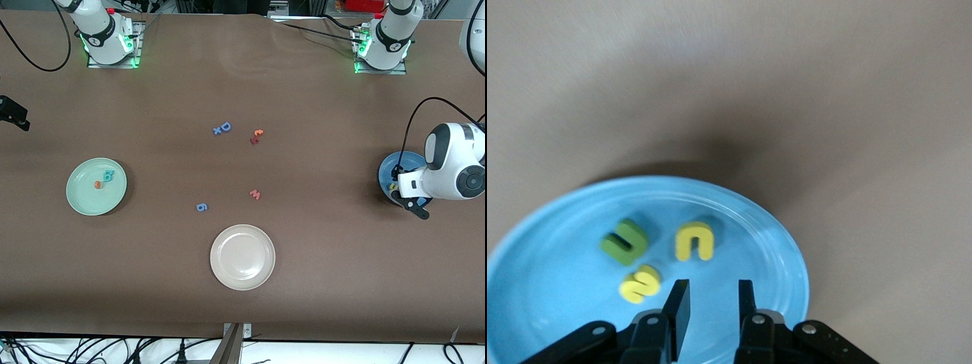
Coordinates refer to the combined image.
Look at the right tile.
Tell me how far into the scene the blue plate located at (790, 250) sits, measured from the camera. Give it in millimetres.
The depth is 187 mm.
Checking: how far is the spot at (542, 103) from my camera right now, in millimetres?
151 mm, roughly.
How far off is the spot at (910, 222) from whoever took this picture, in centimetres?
22.4 cm.
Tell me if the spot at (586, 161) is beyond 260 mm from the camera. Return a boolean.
false
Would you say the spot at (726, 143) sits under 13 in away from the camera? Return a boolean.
true
